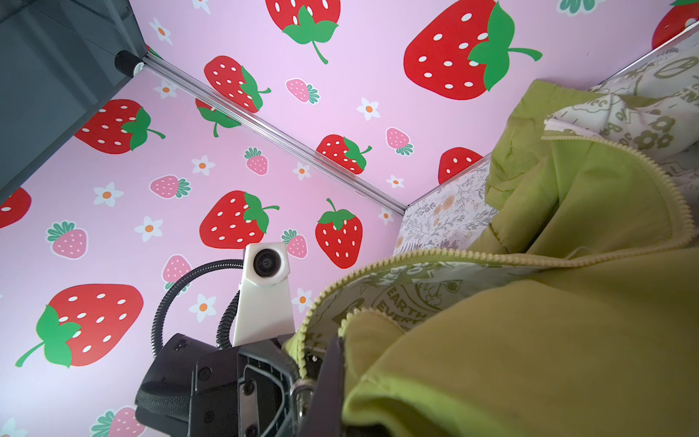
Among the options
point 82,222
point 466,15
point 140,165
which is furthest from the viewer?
point 140,165

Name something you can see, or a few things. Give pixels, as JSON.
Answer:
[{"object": "zipper teeth", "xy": [453, 254]}]

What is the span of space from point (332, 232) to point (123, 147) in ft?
2.091

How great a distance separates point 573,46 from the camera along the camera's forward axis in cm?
37.4

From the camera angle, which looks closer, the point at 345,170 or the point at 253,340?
the point at 253,340

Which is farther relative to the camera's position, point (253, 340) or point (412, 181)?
point (412, 181)

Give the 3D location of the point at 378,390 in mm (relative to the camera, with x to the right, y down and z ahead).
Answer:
(9, 47, 69)

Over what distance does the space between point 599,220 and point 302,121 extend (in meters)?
0.700

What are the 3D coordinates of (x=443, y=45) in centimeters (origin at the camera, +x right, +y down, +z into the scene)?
(18.0, -28.6, 44.6)

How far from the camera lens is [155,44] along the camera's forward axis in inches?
28.83

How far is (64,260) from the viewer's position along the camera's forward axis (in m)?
0.580

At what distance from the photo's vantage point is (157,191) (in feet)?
2.245

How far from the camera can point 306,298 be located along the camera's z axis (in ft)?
2.404

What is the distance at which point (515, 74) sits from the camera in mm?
435

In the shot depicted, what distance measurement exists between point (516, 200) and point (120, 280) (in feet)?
2.749

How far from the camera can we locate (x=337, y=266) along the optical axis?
31.10 inches

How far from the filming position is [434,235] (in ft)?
2.010

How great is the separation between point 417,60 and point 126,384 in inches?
35.86
